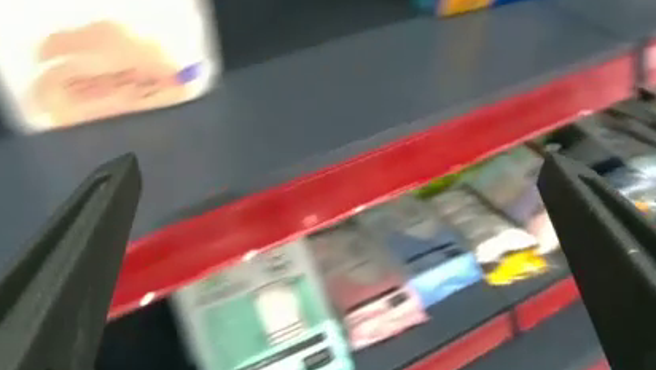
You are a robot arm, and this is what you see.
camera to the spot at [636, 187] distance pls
32.1 inches
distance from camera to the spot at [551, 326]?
44.9 inches
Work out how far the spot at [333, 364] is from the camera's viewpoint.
25.8 inches
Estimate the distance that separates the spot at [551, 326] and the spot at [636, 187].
17.4 inches
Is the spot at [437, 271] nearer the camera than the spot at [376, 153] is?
no
